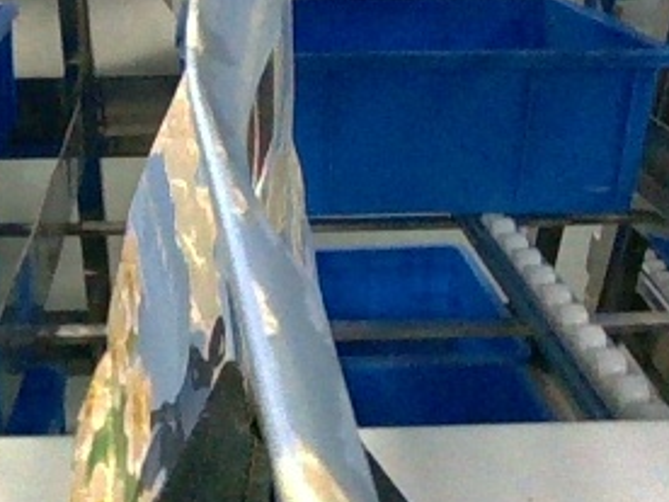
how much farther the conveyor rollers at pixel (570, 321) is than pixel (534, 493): 11 inches
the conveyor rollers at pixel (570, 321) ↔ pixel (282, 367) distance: 30 inches
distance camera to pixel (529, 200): 40 inches
